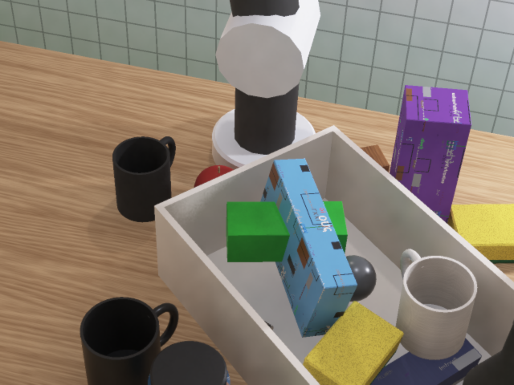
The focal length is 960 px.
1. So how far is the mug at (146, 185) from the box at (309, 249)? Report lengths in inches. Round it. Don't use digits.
Eleven inches
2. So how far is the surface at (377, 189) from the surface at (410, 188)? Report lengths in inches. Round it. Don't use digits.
Two inches
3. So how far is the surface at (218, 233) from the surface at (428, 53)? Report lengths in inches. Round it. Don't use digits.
Twenty-two inches
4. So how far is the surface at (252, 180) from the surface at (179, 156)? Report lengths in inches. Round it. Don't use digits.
Eight inches
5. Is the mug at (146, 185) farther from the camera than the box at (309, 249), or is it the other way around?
The mug
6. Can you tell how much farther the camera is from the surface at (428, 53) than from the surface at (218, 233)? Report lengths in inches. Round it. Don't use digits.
Fourteen inches
